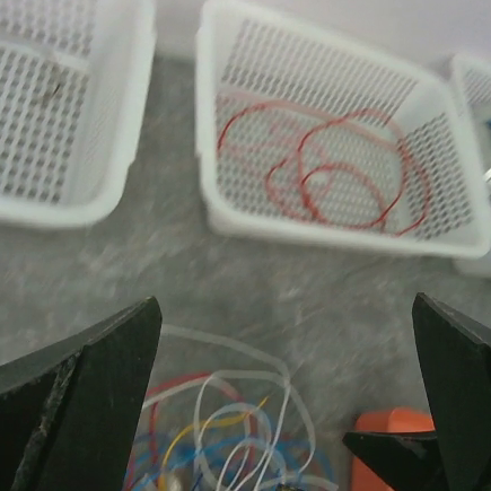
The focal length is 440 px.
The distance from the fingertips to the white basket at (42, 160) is 35.7 cm.
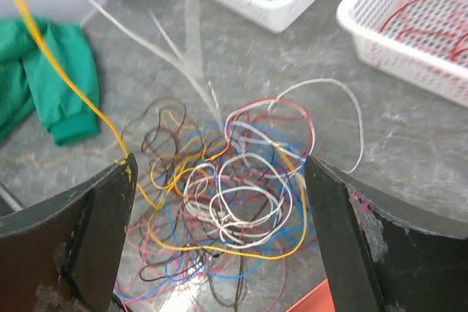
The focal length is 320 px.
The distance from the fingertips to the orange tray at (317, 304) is 30.3 cm.
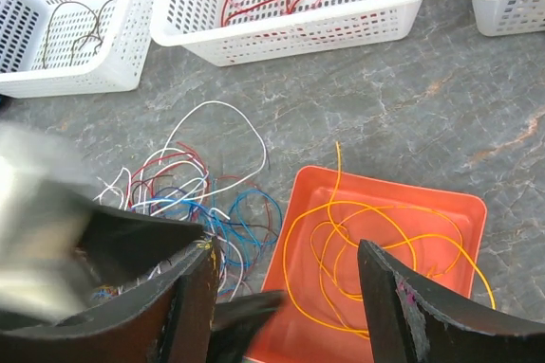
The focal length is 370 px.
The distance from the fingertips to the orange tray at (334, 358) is 27.2 cm.
